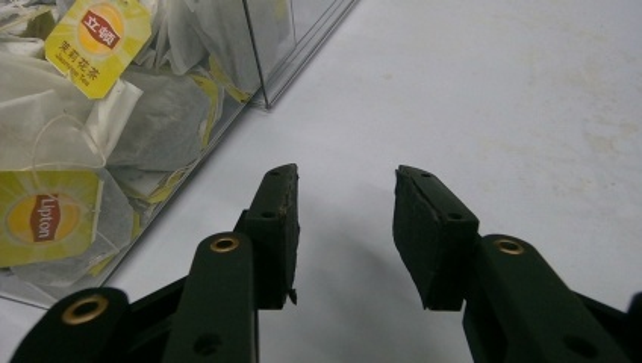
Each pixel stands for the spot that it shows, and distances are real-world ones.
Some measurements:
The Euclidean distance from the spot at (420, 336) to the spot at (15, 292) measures 132 millimetres.
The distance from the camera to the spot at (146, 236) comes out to 129 millimetres.
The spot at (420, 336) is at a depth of 102 millimetres.
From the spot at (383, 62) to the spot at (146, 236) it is 151 millimetres.
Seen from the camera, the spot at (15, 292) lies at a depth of 107 millimetres.
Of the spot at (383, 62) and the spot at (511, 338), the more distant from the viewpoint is the spot at (383, 62).
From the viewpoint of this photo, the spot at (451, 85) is 173 millimetres away.
